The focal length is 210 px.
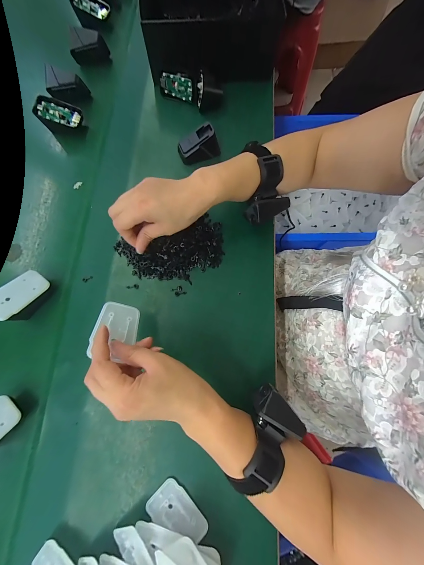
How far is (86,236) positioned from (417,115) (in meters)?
0.41

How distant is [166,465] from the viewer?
0.851 feet

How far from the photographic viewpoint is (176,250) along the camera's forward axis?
1.058 feet

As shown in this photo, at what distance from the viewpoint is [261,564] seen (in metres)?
0.24

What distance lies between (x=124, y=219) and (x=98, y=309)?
140mm

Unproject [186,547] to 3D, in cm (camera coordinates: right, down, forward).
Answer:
(-2.6, 27.0, 21.5)

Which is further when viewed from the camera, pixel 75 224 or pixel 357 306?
pixel 75 224

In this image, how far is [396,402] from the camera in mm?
195

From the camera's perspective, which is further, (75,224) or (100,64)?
(100,64)

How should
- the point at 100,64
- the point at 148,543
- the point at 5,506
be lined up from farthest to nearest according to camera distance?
the point at 100,64, the point at 5,506, the point at 148,543

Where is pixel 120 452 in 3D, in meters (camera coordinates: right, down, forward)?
(-0.112, 0.209, 0.261)

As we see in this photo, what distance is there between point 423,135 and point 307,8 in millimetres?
1034

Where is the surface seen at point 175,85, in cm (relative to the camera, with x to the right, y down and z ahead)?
(-6.3, -34.7, 37.2)

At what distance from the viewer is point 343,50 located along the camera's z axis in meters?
1.18

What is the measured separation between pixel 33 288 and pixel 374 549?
44.7 cm

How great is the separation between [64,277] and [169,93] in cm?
37.7

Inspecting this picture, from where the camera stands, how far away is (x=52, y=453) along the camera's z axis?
0.26m

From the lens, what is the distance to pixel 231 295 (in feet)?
1.09

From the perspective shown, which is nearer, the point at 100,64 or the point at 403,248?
the point at 403,248

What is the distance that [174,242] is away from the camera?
0.32m

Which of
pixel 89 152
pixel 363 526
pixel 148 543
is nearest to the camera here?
pixel 363 526

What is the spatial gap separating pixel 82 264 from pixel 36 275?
0.06 meters

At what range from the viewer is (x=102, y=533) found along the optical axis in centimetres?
24.2
